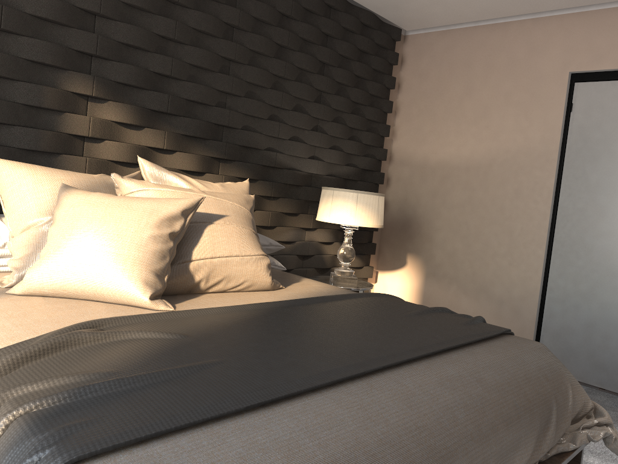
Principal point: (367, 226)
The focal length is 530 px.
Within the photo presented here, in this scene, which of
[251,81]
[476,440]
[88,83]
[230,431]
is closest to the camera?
[230,431]

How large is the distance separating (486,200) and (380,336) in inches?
101

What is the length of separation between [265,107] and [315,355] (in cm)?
236

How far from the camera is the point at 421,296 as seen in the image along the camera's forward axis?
438 cm

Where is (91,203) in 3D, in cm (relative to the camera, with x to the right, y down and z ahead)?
(-94, -8, 180)

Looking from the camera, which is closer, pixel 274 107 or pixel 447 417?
pixel 447 417

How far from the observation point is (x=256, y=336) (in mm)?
1493

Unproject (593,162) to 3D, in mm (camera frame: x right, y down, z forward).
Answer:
(1530, -436, 3591)

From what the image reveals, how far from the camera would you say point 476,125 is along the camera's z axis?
4111 mm

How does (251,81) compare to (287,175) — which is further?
(287,175)

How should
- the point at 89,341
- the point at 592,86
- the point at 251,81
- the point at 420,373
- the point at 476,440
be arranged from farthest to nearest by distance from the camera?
1. the point at 592,86
2. the point at 251,81
3. the point at 420,373
4. the point at 476,440
5. the point at 89,341

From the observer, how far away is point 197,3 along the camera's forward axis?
299 centimetres

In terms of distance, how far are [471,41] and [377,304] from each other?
2.79 m

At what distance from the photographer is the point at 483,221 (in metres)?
4.04

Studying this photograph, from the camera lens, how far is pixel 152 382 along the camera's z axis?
1.12m

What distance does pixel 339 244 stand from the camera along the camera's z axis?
414 centimetres

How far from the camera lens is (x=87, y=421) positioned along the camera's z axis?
0.96m

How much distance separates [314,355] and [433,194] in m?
3.07

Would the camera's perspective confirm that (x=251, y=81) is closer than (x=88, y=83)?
No

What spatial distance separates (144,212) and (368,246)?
275 cm

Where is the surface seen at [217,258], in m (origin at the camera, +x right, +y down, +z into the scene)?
(-0.57, 0.12, 2.02)

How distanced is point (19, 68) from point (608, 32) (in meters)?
3.39

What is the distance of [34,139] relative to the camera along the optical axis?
243 cm
